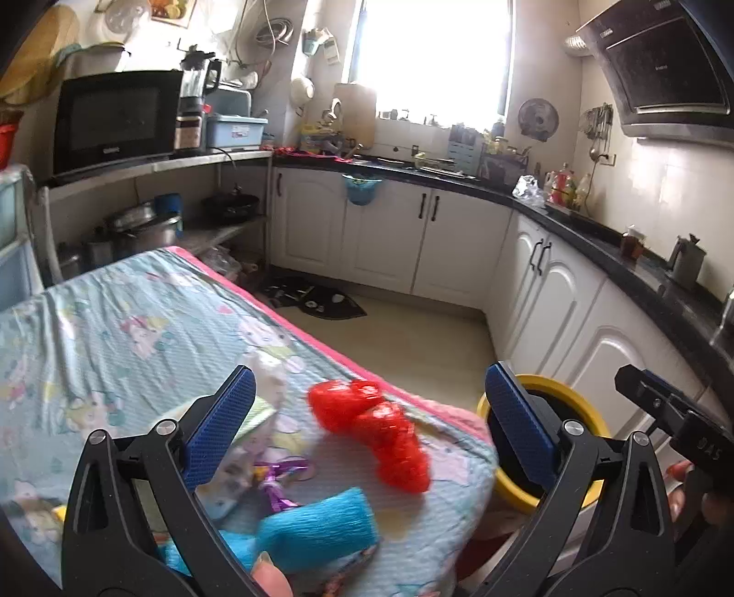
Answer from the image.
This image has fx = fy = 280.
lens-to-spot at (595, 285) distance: 20.7 inches.
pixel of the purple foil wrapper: (274, 485)
